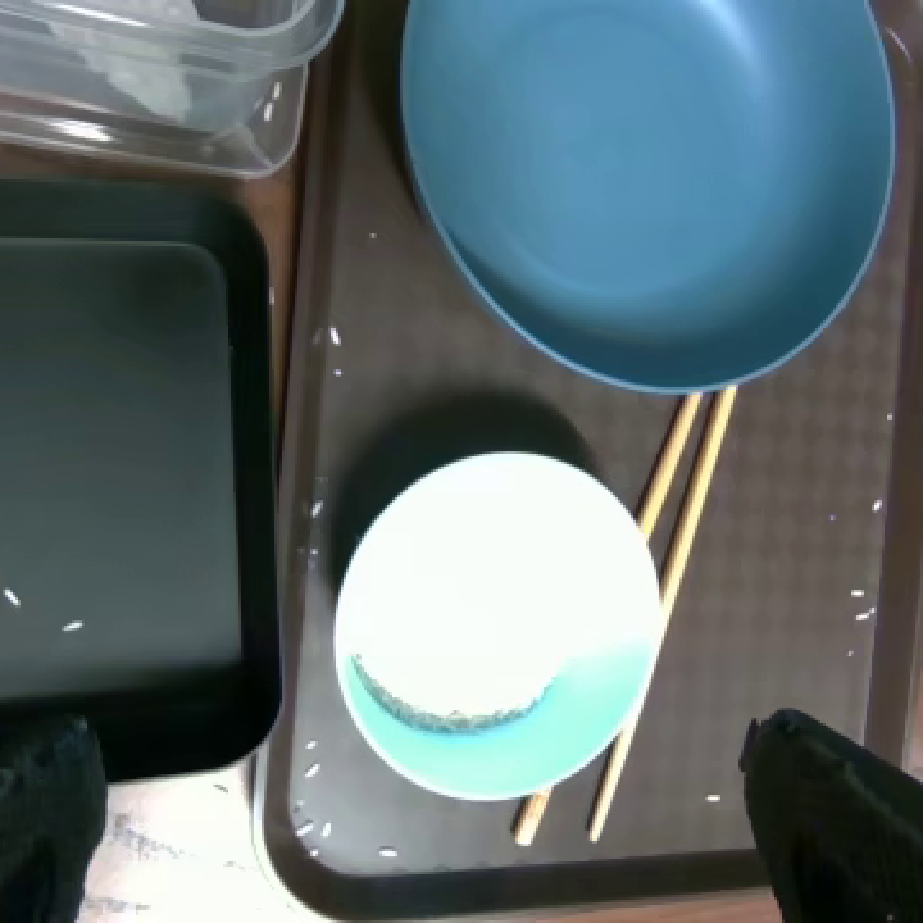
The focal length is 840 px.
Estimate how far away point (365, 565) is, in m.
0.30
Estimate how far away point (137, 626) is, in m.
0.29
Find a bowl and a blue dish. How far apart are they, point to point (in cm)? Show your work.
Bowl: at (501, 619), depth ≈ 32.2 cm
Blue dish: at (655, 137), depth ≈ 34.4 cm
Offset in the image plane ≈ 20.6 cm
Depth offset = 34.4 − 32.2 = 2.2 cm
Straight-line distance = √(offset in the image plane² + depth offset²) = √(20.6² + 2.2²) = 20.7 cm
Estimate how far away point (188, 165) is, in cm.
29.1
